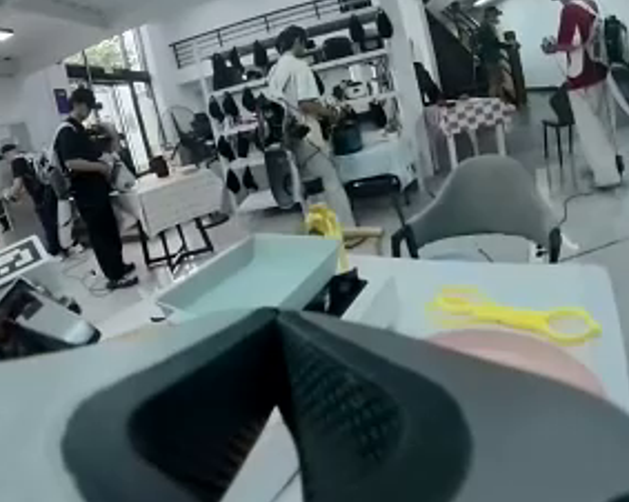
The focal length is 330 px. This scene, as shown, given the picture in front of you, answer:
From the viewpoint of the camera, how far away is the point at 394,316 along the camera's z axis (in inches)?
18.93

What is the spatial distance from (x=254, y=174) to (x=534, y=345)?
3.23 meters

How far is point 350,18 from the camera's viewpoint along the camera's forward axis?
2.56 m

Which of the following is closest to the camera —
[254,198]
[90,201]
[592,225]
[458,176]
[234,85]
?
[458,176]

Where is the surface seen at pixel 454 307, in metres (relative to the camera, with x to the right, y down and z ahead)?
(0.191, 0.084, 0.464)

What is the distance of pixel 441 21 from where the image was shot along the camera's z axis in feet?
14.01

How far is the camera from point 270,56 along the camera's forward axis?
281.6 centimetres

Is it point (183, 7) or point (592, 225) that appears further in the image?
point (183, 7)

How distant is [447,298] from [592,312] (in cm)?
19.2

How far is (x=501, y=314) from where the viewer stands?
16.52 inches

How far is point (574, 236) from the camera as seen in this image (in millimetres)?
1857

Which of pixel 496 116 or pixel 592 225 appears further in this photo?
pixel 496 116

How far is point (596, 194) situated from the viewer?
217.3 cm

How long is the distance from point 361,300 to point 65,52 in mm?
4849

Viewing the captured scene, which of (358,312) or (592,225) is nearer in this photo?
(358,312)

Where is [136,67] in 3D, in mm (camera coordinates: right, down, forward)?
(-2558, -2472, 3884)

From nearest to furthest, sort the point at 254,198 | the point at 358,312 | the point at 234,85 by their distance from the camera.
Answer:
the point at 358,312
the point at 234,85
the point at 254,198

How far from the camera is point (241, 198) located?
3562 millimetres

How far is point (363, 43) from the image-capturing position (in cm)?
270.8

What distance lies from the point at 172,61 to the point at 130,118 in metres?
1.03

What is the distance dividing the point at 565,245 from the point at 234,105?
2.93 meters

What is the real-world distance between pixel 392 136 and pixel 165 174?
2.08m

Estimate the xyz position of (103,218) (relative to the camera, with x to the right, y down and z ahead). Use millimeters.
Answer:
(-1701, -182, 2460)
